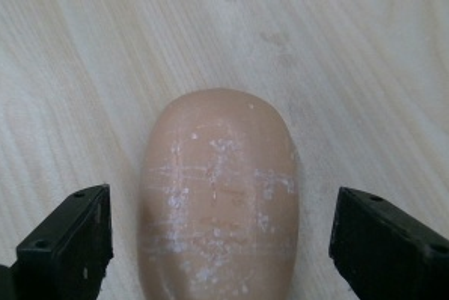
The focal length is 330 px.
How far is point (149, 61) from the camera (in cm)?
14.1
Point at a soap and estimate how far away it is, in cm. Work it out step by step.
Position in the image: (217, 235)
Edge pixels: (139, 216), (297, 216)
Span in the image = 297 - 139 = 158 px
Real span ≈ 5.8 cm
Depth = focal length × real span / span in the image = 330 × 5.8 / 158 = 12.1 cm
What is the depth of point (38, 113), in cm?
13.9
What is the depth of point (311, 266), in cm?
13.6
